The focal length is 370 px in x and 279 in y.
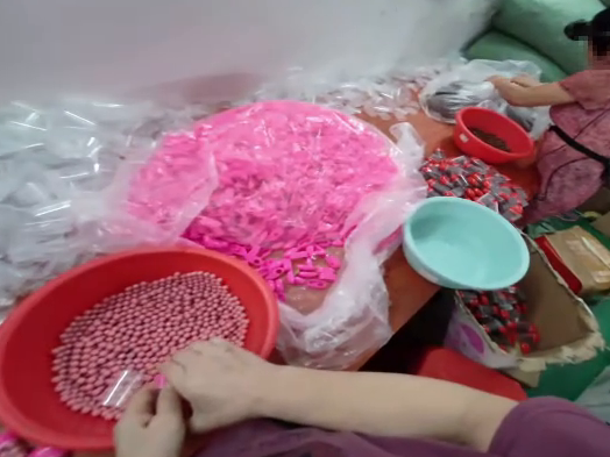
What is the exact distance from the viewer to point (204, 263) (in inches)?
27.81

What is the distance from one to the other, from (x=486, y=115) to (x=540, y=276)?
0.763 metres

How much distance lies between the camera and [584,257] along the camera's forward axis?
4.127 ft

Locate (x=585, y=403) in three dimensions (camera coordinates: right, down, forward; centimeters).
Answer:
(111.9, 93.3, 137.4)

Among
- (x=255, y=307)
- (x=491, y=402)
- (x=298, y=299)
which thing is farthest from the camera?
(x=298, y=299)

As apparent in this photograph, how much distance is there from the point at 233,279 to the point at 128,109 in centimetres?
60.4

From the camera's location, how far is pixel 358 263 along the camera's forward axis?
2.317 feet

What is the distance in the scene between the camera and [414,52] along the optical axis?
54.40 inches

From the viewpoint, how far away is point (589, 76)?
2.834ft

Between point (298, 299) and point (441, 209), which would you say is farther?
point (441, 209)

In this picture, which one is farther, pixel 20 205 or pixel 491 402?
pixel 20 205

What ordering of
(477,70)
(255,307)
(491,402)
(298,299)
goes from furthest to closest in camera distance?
1. (477,70)
2. (298,299)
3. (255,307)
4. (491,402)

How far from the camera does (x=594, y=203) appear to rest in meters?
2.055

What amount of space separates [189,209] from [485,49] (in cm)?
181.1

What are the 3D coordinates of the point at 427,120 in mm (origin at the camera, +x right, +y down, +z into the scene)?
(452, -532, 1264)

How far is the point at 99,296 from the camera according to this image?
2.258 ft

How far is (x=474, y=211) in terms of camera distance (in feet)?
2.843

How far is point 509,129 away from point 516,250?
0.708 metres

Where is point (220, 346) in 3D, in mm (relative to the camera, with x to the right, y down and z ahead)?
(-88, 173, 468)

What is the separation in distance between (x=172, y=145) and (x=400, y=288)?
2.057 ft

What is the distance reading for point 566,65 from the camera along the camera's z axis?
4.469 feet

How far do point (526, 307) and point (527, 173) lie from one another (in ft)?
2.032
